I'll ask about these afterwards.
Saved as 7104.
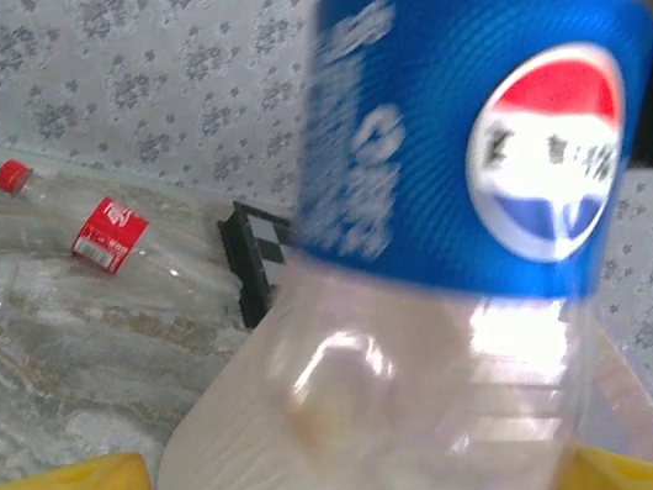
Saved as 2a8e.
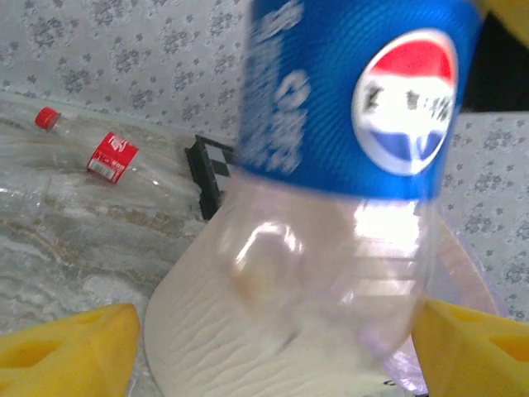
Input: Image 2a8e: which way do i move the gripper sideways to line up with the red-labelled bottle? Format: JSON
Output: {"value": "left"}
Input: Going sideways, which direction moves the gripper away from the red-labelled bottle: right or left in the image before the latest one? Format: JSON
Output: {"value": "right"}
